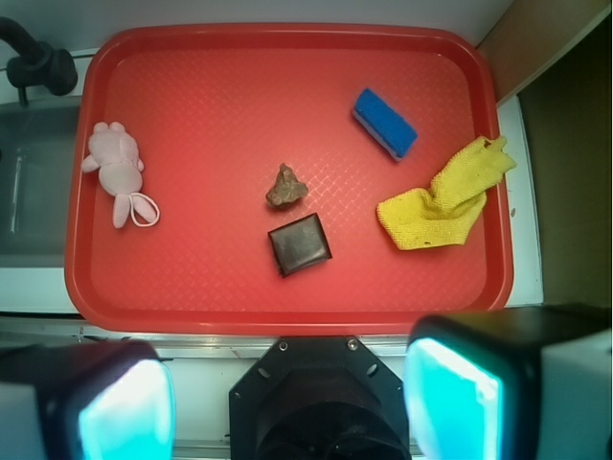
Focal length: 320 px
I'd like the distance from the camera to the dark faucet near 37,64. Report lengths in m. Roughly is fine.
0.26 m
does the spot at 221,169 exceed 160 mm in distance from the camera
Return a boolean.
true
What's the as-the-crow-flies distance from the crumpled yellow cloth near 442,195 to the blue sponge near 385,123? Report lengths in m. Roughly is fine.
0.08 m
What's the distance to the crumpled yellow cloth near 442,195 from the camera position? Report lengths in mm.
278 mm
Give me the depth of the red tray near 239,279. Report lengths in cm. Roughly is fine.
29 cm
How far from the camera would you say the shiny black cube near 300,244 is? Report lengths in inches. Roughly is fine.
11 in
